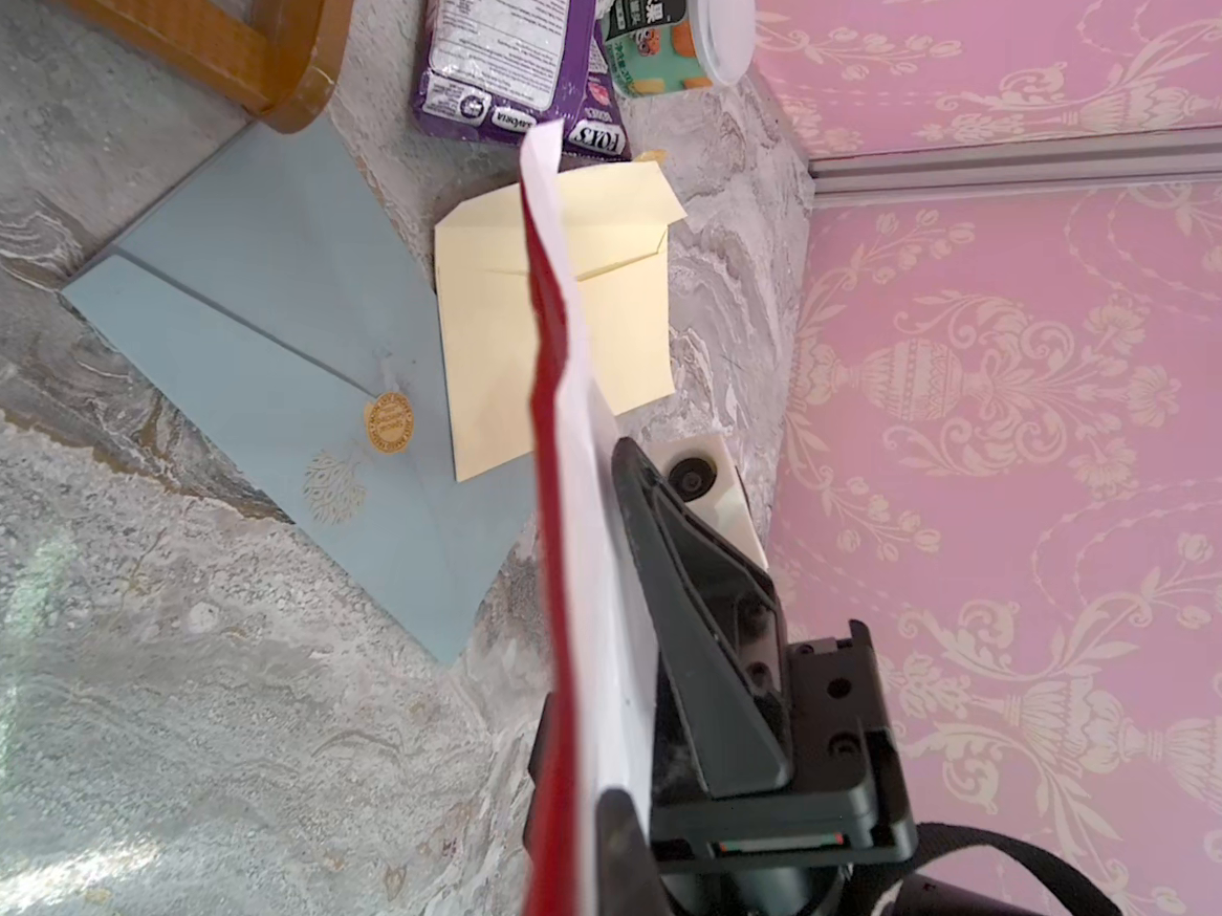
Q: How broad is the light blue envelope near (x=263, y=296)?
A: 0.11 meters
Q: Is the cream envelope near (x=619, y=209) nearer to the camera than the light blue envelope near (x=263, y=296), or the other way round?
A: The light blue envelope
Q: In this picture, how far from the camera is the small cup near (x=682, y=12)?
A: 0.37 meters
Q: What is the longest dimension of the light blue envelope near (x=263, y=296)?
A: 0.22 meters
